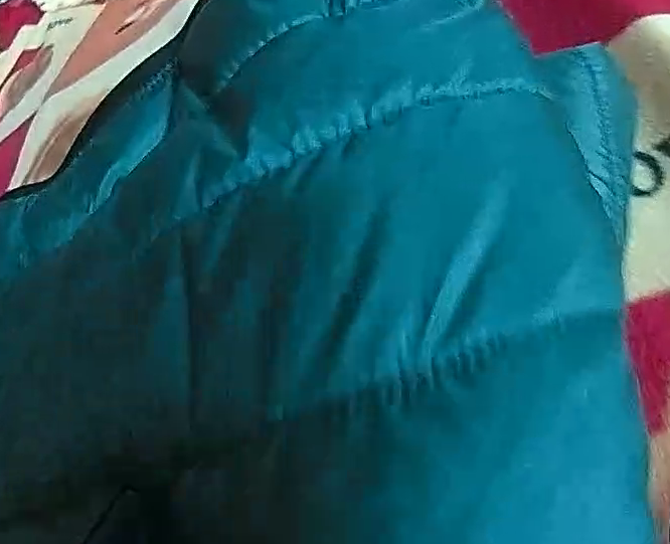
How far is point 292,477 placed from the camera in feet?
0.307

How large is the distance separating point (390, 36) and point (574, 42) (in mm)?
126

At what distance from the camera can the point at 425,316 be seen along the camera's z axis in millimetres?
95

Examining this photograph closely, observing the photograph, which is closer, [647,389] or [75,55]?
[647,389]

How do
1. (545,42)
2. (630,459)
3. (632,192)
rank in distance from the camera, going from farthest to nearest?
1. (545,42)
2. (632,192)
3. (630,459)

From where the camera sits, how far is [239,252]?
11.5 cm

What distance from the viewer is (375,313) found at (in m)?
0.097

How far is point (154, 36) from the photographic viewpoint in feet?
1.608

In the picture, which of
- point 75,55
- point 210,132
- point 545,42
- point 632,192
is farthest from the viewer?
point 75,55

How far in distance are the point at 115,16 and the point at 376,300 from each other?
775mm

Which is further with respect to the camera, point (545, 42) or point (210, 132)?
point (545, 42)

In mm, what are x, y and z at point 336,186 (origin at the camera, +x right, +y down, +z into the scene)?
(0, -15, 110)

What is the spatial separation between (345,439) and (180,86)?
0.376 feet

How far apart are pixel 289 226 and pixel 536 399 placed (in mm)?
52

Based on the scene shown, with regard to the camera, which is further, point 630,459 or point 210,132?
point 210,132

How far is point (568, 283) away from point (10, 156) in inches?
22.90

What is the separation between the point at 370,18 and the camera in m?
0.129

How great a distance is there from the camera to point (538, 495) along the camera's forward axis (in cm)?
7.9

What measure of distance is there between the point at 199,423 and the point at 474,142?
71mm

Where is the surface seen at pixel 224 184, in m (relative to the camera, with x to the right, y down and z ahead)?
(-0.022, -0.018, 0.124)

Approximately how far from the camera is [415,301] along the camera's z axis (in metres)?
0.096

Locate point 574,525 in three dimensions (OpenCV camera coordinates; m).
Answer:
(0.033, 0.036, 0.077)

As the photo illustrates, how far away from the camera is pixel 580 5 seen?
0.723 feet
